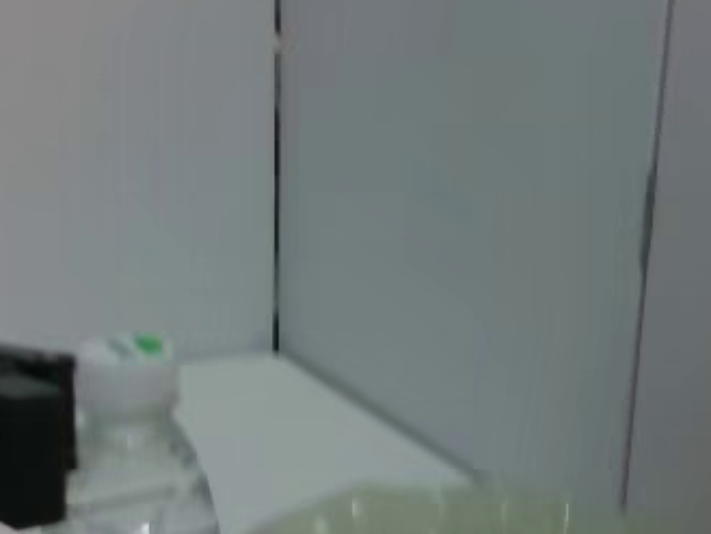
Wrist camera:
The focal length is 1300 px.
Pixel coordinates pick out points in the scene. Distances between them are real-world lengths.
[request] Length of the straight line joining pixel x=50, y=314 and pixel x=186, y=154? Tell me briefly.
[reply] distance from pixel x=50, y=314 to pixel x=186, y=154 is roughly 14.2 centimeters
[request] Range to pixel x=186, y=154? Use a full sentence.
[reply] The distance between the camera and pixel x=186, y=154 comes out to 92.4 centimeters.
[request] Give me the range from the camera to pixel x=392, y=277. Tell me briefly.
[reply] Judging by eye, pixel x=392, y=277 is 83.3 centimeters from the camera.
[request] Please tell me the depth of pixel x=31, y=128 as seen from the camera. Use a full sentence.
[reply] From the viewpoint of this photo, pixel x=31, y=128 is 87.2 centimeters away.
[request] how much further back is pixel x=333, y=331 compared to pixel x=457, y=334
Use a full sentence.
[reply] The camera's distance to pixel x=333, y=331 is greater than its distance to pixel x=457, y=334 by 14.1 centimeters.
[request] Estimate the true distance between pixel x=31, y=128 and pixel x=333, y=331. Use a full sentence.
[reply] Taking depth into account, pixel x=31, y=128 and pixel x=333, y=331 are 23.6 centimeters apart.
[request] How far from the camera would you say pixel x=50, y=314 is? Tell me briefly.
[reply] The photo places pixel x=50, y=314 at a depth of 91.1 centimeters.
